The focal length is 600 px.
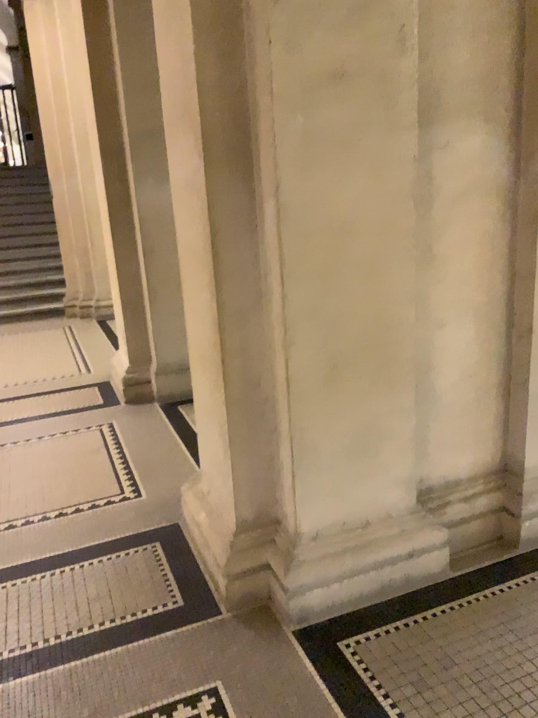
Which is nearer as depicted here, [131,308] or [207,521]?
[207,521]

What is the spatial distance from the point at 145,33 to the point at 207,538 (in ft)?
10.8

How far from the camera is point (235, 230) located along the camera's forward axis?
208 centimetres

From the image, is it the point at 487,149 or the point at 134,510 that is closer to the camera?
the point at 487,149

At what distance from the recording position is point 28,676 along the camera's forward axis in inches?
80.1

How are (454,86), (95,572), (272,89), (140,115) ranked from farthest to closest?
(140,115) > (95,572) > (454,86) > (272,89)

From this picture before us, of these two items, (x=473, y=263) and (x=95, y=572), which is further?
(x=95, y=572)

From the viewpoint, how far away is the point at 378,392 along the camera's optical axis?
2.23 meters

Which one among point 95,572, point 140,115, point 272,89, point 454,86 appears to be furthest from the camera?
point 140,115

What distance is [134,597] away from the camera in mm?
2395

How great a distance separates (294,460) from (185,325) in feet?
2.30

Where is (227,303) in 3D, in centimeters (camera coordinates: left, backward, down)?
(15, -214, -17)

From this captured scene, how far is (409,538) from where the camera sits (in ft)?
7.72

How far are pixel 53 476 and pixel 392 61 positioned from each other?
279 cm

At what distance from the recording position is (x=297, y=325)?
2061 millimetres

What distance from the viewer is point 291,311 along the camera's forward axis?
2.05 metres

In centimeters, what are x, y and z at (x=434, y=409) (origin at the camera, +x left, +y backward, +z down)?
(-68, -245, 24)

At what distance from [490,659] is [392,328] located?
1.15m

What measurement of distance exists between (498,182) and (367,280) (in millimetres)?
717

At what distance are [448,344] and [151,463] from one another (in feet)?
6.41

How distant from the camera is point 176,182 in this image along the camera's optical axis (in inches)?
84.4

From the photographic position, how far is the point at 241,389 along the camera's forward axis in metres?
2.20

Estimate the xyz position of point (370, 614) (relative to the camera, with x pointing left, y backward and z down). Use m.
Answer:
(-0.38, -2.22, 0.97)
